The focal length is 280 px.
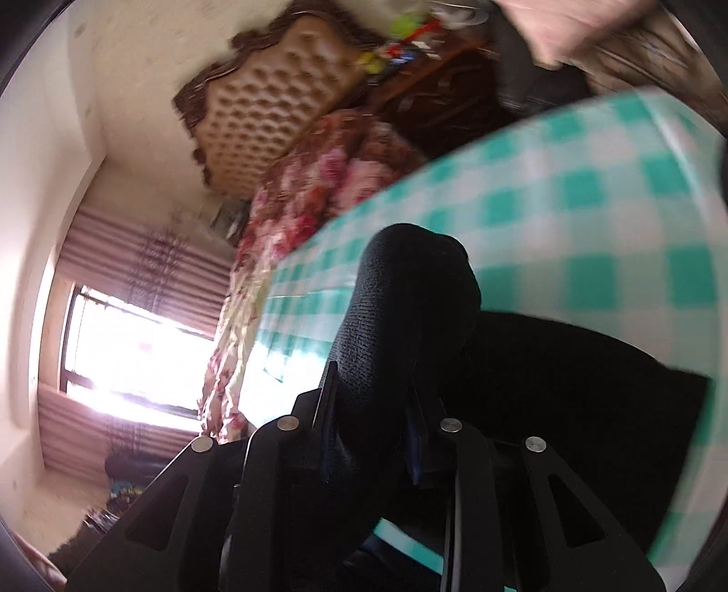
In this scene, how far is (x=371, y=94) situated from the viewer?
954mm

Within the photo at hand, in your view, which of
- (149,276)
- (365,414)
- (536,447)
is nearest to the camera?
(536,447)

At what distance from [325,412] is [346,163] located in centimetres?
119.8

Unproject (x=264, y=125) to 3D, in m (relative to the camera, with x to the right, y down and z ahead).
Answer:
(-0.658, -1.150, 1.481)

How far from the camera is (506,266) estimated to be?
11.69 inches

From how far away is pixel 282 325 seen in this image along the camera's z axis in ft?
2.690

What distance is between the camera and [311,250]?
2.875 feet

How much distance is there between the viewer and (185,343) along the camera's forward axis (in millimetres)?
2357

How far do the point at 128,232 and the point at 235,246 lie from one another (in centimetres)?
121.2

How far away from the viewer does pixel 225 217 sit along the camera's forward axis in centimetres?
256.2

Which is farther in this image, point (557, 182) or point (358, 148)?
point (358, 148)

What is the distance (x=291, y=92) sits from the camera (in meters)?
1.200

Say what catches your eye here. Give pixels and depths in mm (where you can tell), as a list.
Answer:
- pants [409,318]
- glaring window [136,359]
- floral quilt [318,191]: 1083 mm
- headboard [277,105]: 1309 mm
- tablecloth [591,205]: 218 mm

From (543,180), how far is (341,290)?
1.445ft

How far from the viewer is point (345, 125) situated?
1089 millimetres

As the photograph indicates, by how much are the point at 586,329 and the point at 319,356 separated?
1.661 feet

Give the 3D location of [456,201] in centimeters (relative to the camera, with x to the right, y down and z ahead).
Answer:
(13.9, -15.4, 40.0)

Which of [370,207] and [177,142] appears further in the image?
[177,142]
